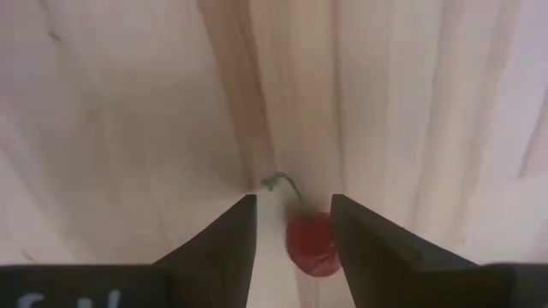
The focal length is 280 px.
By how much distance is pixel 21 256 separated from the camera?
11.3 cm

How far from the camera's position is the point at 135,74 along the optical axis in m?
0.09

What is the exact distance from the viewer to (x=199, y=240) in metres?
0.07

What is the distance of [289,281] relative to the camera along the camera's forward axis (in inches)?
5.70

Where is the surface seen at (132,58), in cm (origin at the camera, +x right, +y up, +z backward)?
(-4.4, 3.1, -8.7)

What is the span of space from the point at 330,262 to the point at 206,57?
88 mm

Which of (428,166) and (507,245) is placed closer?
(428,166)

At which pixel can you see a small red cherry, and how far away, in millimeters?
(311,244), 111 millimeters

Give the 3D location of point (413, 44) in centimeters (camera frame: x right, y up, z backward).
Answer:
(5.1, 4.0, -9.9)

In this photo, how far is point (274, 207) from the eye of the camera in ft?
0.40

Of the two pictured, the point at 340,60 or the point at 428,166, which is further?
the point at 428,166

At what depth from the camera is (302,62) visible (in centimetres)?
9.6

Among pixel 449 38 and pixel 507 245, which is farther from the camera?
pixel 507 245

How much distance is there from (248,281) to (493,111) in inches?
4.78

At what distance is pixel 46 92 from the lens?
8.8cm

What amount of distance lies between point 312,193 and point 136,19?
0.09 m

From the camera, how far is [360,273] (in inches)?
3.17

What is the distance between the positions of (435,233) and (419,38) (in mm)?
102
